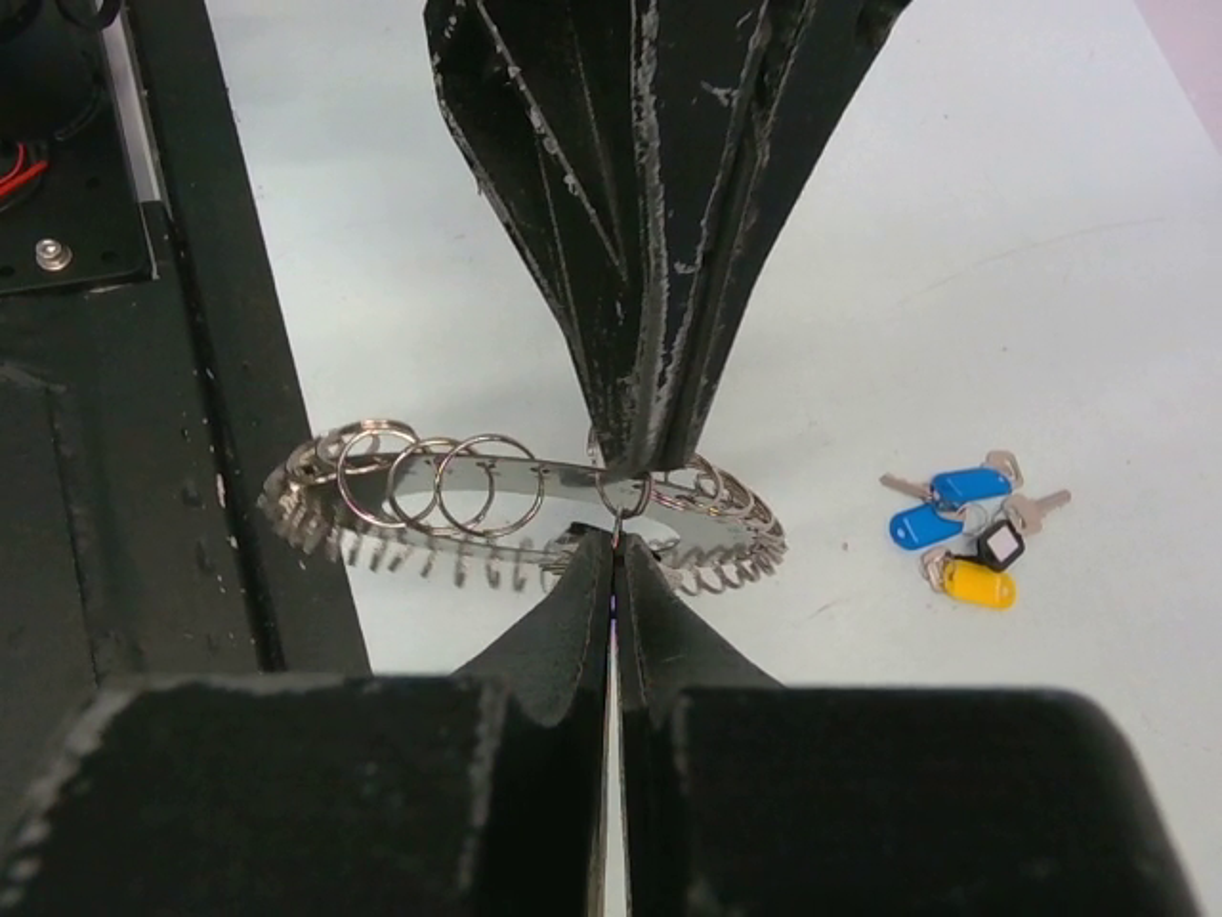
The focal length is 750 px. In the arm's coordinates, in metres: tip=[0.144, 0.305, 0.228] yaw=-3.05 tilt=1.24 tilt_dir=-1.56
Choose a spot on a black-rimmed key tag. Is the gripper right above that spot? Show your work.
Black-rimmed key tag: pixel (999, 545)
Going straight down, the gripper lands at: (510, 651)
Gap right in the image ~ 0.268 m
Gap up in the image ~ 0.062 m
Image right, in the arm's axes = (cos(yaw), sin(yaw)) = (cos(-3.05), sin(-3.05)) = (-0.996, -0.091)
Image up, in the arm's axes = (-sin(yaw), cos(yaw)) = (0.091, -0.996)
Move = gap right * image right + gap up * image up = 0.268 * (-0.996, -0.091) + 0.062 * (0.091, -0.996) = (-0.261, -0.086) m
Goal = tip + move = (0.144, 0.305) + (-0.261, -0.086) = (-0.117, 0.219) m
Length of the move = sqrt((-0.261)**2 + (-0.086)**2) = 0.275 m
Lined up (within 0.02 m)? 0.275 >= 0.02, so no
